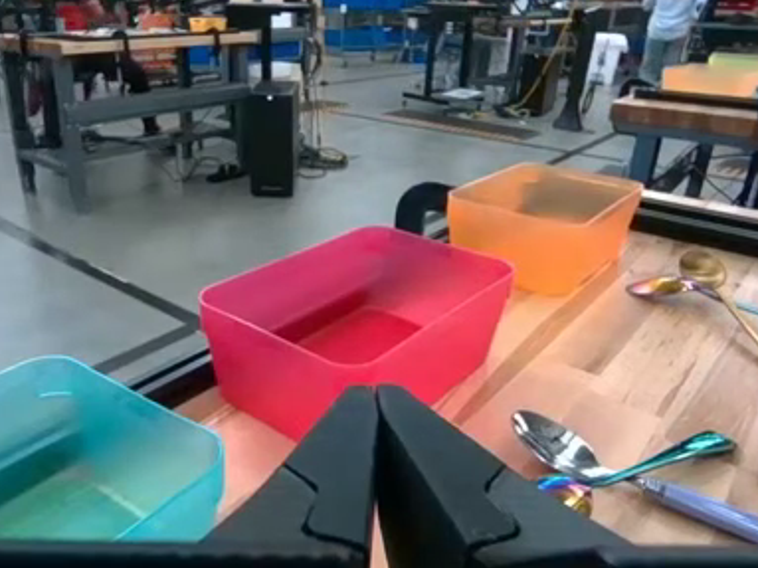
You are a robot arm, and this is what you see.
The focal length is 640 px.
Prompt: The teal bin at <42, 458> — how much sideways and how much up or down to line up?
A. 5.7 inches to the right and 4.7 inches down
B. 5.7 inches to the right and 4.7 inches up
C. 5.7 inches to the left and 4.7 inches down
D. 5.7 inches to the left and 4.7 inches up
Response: C

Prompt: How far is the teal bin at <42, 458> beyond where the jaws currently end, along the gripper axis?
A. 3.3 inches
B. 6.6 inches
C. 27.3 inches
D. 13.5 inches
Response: B

